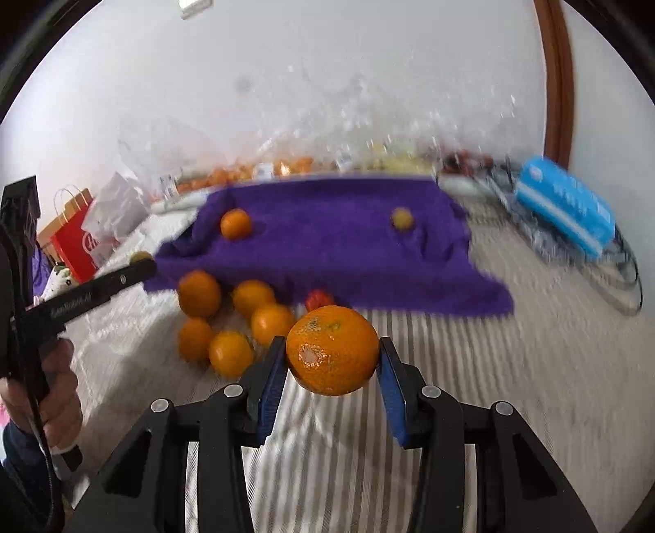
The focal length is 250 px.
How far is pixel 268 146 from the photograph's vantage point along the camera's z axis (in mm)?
450

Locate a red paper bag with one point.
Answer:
(77, 238)

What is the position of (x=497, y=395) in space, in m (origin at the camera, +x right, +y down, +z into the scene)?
(0.113, 0.079, 0.133)

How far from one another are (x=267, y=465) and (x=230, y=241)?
26.3cm

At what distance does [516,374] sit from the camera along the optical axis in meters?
0.14

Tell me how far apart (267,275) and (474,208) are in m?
0.30

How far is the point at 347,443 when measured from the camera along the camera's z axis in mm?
129

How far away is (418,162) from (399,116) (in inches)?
5.72

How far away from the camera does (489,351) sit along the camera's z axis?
0.520 feet

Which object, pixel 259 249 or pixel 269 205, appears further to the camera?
pixel 269 205

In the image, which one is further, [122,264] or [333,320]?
[122,264]

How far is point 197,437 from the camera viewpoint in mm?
61

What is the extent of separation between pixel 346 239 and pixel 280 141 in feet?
0.99

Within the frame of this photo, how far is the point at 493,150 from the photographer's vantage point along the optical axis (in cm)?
40.4

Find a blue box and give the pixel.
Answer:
(564, 209)

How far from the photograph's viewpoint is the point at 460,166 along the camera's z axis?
1.092 feet

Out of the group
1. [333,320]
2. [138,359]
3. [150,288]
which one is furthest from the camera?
[150,288]

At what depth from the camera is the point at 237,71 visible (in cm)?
37.7

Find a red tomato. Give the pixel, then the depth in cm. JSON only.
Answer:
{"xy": [318, 298], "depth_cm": 19.5}

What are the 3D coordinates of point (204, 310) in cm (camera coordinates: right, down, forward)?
(-11.4, 2.8, 20.5)
